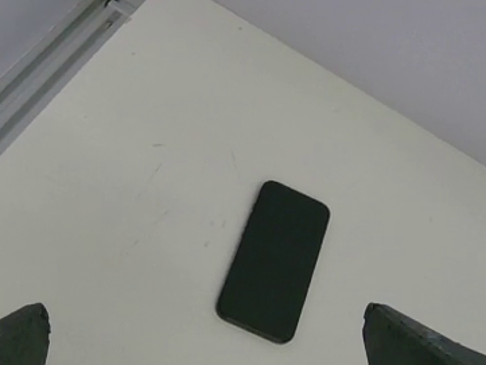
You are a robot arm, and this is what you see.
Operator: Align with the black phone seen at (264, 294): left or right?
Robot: right
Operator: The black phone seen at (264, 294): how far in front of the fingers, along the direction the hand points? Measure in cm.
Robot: 18.0 cm
